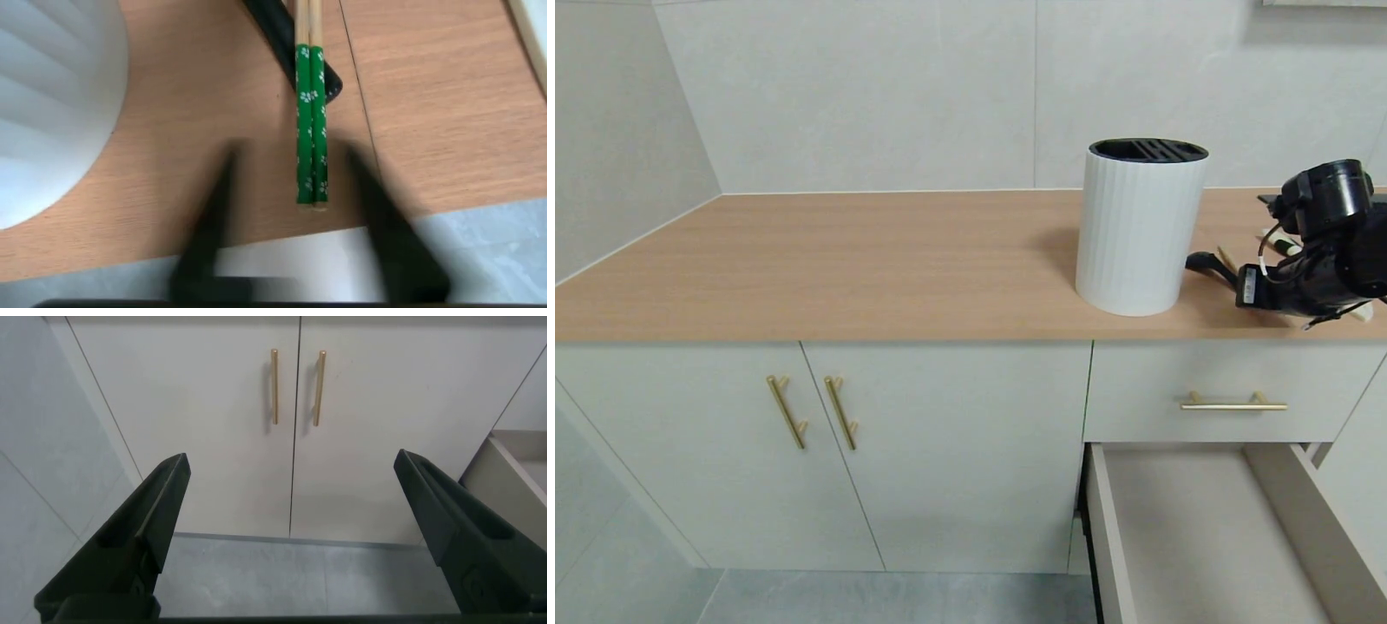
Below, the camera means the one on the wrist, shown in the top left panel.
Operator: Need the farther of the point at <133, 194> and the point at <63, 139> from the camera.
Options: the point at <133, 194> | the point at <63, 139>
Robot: the point at <133, 194>
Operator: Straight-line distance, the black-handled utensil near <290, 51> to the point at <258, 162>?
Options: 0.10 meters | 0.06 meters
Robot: 0.06 meters
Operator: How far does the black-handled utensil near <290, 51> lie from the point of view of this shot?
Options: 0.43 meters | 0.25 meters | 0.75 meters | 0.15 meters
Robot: 0.15 meters
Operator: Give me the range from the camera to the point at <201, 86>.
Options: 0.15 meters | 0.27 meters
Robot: 0.15 meters
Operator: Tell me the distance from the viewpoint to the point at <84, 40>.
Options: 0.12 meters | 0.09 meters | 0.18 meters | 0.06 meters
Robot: 0.12 meters
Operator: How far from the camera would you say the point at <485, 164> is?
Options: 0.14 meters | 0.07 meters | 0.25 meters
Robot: 0.14 meters
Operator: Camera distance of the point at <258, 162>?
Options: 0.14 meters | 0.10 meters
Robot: 0.14 meters
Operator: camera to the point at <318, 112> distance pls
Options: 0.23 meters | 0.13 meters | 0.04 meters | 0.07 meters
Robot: 0.13 meters
